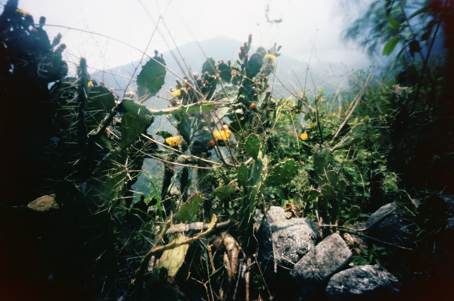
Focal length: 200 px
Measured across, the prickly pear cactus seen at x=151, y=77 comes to 11 centimeters.
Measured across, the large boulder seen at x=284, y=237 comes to 27 centimeters.
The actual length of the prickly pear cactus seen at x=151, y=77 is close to 23 centimeters.
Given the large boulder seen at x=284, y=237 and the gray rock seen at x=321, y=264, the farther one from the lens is the large boulder.
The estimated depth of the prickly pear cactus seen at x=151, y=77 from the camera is 83 centimeters.
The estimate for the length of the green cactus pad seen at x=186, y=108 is 25 centimeters.
